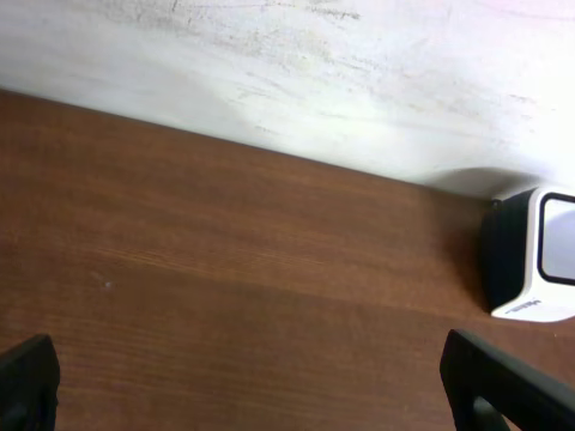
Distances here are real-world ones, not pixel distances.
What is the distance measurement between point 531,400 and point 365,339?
313mm

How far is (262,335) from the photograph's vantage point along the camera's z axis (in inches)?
13.45

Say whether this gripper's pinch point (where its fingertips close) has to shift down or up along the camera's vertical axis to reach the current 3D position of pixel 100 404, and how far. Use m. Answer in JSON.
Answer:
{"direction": "down", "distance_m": 0.109}

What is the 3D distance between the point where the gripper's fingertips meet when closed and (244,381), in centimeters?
25.1

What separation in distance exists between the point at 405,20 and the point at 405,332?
0.274 metres

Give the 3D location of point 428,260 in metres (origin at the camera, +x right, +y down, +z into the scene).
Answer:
(0.150, 0.048, 0.431)

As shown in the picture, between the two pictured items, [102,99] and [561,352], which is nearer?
[102,99]

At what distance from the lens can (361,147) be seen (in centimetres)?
42.1

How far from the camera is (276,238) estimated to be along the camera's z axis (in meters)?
0.385

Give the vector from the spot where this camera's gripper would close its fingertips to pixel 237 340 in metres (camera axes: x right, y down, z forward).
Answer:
(-0.034, 0.074, 0.238)

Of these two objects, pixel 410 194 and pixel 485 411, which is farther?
pixel 410 194

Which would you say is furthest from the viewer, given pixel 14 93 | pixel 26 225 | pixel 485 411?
pixel 14 93

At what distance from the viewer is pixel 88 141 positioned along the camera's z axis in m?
0.363

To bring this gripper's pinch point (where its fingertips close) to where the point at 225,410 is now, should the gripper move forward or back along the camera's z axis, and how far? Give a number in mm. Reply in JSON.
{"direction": "forward", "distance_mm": 213}

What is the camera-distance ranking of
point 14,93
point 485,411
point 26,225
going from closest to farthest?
point 485,411 → point 26,225 → point 14,93

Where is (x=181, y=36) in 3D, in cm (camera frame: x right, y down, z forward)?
(-8.6, -14.4, 30.6)

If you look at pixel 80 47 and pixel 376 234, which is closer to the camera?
pixel 80 47

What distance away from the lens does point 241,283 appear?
0.355m

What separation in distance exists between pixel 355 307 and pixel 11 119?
1.234 ft

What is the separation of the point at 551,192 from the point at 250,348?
12.60 inches

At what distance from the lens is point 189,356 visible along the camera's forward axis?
31.5cm

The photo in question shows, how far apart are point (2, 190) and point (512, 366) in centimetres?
38.3

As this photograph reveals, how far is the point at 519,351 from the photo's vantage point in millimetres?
419

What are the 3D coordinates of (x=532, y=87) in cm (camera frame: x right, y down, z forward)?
(20.2, -10.6, 33.9)

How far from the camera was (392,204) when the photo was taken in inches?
17.65

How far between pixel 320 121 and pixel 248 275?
16.6cm

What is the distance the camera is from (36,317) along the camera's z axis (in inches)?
11.37
